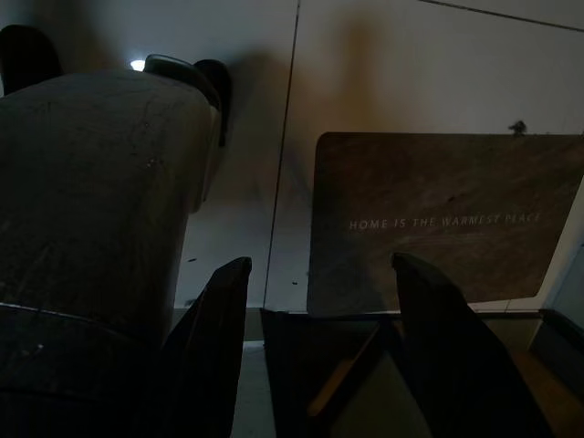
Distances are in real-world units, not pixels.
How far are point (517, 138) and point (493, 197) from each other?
4.46 inches

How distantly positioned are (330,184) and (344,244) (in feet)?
0.392

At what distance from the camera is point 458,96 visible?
2.012ft

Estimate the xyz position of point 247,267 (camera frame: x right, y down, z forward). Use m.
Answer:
(-0.012, 0.014, 0.097)

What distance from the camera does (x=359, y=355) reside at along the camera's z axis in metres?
0.762

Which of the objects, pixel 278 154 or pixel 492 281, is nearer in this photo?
pixel 278 154

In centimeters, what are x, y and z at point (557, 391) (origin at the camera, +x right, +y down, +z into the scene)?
(56.1, 37.9, 78.6)

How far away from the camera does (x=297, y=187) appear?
24.99 inches

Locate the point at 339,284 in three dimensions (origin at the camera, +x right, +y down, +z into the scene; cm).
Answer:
(8.9, 13.7, 71.4)

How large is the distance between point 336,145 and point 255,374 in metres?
0.392

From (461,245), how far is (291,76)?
0.456m

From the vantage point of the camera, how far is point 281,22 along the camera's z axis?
1.753 ft

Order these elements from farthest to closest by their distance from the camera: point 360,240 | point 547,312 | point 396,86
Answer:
point 547,312 > point 360,240 > point 396,86

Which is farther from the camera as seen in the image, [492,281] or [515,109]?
[492,281]

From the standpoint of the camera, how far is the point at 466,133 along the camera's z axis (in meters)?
0.640

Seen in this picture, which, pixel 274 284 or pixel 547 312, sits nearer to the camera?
pixel 274 284

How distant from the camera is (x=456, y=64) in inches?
23.34

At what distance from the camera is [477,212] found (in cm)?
70.1

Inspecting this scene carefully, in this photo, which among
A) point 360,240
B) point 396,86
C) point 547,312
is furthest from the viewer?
point 547,312

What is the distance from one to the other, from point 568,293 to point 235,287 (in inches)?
36.99

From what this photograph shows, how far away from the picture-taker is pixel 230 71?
54.9cm

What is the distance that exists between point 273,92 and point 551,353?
811mm

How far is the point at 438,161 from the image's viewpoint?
0.652 m
